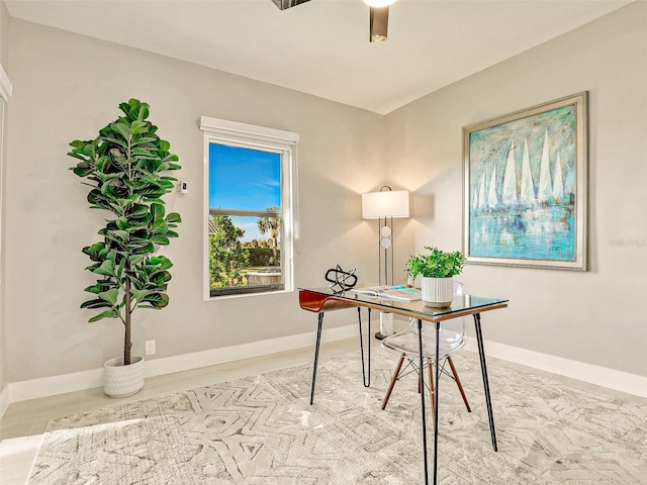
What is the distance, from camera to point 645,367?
103 inches

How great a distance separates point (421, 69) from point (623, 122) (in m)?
1.70

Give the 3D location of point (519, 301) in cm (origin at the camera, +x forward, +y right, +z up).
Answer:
(338, 175, -53)

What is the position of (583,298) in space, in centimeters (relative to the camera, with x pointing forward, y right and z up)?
(294, 203, -44)

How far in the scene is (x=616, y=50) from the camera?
2.75 meters

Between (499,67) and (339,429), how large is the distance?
11.1 feet

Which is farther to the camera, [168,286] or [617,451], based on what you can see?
[168,286]

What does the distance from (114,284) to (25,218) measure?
784 mm

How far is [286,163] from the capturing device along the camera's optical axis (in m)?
3.99

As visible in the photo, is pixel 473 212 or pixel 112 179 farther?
pixel 473 212

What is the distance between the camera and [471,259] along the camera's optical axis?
3729mm

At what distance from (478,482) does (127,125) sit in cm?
299

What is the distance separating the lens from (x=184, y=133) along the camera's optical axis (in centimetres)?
332

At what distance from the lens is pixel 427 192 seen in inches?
165

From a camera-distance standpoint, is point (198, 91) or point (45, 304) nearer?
point (45, 304)

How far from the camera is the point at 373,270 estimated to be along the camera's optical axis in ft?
15.1

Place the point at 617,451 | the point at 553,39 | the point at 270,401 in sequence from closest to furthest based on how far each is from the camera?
the point at 617,451, the point at 270,401, the point at 553,39

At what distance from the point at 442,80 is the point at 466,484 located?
11.6 ft

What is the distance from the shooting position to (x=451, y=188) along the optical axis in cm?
393

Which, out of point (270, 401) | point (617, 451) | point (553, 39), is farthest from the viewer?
point (553, 39)

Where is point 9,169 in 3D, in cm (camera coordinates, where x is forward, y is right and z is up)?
(262, -218, 51)

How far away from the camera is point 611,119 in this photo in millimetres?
2787

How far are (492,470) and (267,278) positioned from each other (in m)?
2.63
